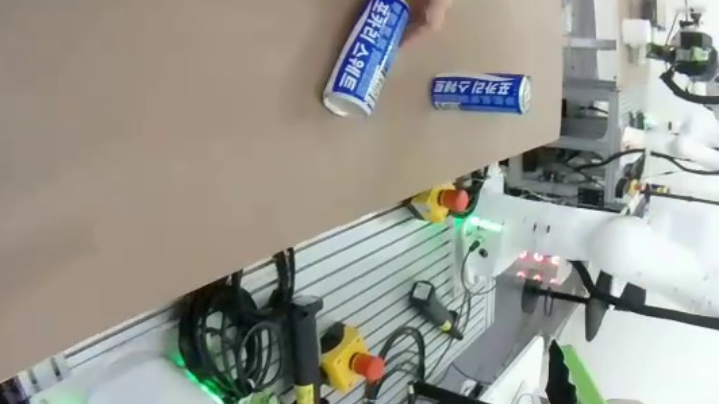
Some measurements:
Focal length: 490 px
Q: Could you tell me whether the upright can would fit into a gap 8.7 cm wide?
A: yes
